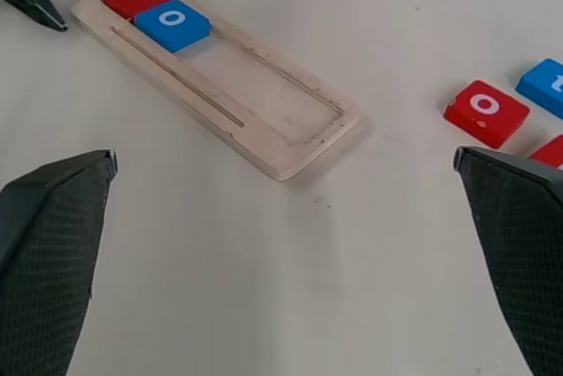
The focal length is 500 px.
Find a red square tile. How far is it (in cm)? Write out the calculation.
Position in the image: (488, 114)
Opposite edges: (457, 95), (515, 131)
Span in pixels = √((515 - 457)² + (131 - 95)²) = 68 px
Actual span ≈ 3.4 cm
Distance from the camera = focal length × actual span / span in pixels = 500 × 3.4 / 68 = 25.0 cm
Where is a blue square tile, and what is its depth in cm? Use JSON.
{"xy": [553, 86], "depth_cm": 26.9}
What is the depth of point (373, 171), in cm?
23.7
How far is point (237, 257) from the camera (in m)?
0.204
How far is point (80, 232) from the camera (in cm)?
8.4
